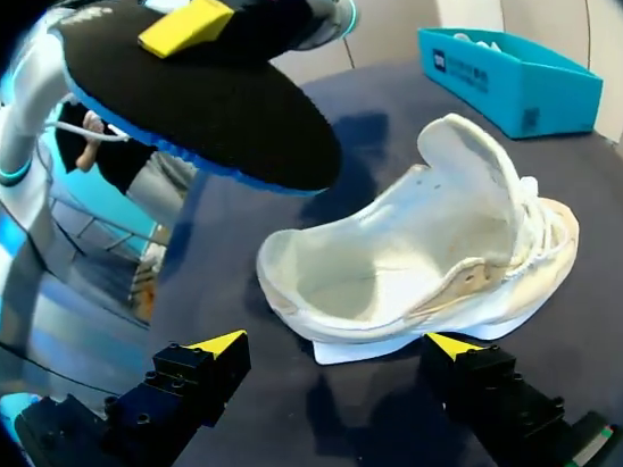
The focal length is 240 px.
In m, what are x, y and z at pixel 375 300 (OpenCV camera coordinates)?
(0.053, 0.056, 0.189)

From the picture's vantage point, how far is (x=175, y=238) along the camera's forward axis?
41.3cm

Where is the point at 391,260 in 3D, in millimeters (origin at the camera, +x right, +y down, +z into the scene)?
(65, 22, 185)

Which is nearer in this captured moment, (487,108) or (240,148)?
(240,148)

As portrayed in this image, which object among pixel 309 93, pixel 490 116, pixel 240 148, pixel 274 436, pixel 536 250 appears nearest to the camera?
pixel 240 148

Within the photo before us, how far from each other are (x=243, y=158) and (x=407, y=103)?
0.472 metres

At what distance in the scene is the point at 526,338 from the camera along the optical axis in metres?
0.131

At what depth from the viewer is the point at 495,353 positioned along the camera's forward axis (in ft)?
0.190

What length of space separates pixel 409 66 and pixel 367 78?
6.25 inches

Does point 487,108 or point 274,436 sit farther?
point 487,108

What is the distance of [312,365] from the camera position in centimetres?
19.8

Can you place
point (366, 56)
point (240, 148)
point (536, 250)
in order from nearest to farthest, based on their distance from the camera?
point (240, 148) < point (536, 250) < point (366, 56)

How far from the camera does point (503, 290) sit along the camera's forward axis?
4.69 inches

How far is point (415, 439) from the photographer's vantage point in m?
0.125

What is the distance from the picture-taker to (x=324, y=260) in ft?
0.588

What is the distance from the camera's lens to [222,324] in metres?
0.260

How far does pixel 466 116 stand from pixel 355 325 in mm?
424

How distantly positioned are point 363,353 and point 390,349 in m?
0.023

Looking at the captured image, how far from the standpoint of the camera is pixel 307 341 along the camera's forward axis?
0.698 ft

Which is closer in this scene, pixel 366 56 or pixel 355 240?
pixel 355 240

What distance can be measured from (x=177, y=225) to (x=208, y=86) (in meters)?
0.441

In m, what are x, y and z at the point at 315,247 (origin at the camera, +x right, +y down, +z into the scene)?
(0.003, 0.010, 0.169)

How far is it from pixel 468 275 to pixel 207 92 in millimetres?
132
